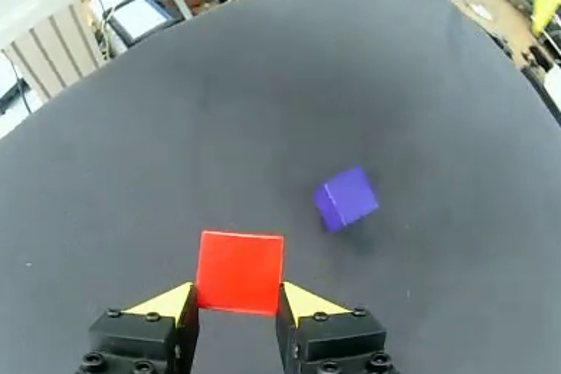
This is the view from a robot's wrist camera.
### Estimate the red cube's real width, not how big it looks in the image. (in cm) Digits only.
3.3

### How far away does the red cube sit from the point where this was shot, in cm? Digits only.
11.4

